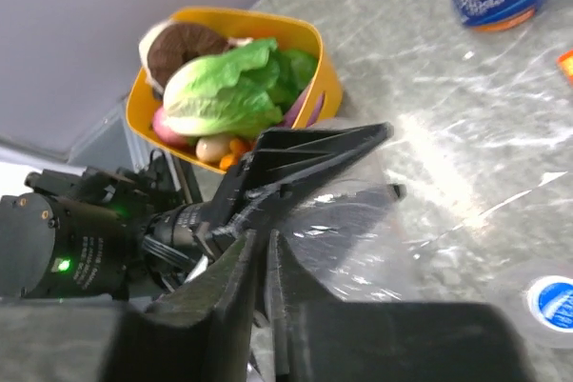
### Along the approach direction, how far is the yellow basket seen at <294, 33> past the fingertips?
38.2 cm along the approach axis.

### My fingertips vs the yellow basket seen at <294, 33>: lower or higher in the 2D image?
In the 2D image, the fingertips appear lower than the yellow basket seen at <294, 33>.

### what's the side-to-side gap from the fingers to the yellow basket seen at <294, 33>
Something like 2.6 cm to the right.

